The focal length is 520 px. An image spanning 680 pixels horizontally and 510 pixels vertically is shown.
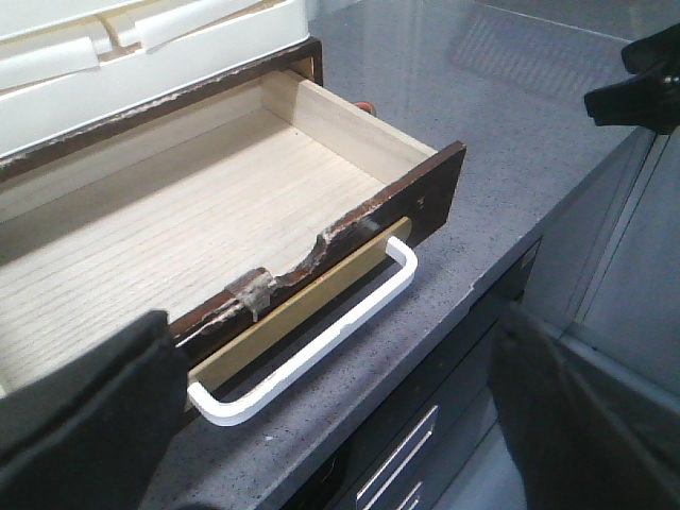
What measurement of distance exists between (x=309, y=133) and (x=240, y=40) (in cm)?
11.1

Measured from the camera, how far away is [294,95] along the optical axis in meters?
0.472

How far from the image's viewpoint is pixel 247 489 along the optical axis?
1.238 feet

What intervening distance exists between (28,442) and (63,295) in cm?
32.5

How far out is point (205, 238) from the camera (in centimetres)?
39.2

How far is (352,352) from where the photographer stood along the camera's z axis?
45.9 cm

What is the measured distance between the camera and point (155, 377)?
9.4cm

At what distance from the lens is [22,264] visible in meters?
0.372

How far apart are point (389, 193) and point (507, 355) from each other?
9.07 inches

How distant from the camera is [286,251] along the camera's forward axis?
0.384m

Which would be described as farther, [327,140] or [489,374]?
[327,140]

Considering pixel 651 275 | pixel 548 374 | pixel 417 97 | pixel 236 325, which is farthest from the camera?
pixel 651 275

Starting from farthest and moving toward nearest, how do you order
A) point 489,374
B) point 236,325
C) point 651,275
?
point 651,275 → point 236,325 → point 489,374

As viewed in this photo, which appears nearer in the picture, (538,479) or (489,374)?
(538,479)

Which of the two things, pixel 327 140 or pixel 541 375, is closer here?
pixel 541 375

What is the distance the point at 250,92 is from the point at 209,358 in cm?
29.7

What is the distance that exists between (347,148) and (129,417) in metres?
0.382

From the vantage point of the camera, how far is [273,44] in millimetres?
420

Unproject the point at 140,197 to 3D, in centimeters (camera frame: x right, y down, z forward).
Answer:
(-16.2, -2.8, 42.4)

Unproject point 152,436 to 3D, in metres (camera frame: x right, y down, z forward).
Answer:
(-0.034, 0.037, 0.096)

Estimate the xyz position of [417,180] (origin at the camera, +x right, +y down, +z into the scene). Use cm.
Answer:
(5.0, -3.4, 34.0)

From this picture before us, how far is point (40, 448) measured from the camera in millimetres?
65

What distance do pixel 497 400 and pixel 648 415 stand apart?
3.7 cm
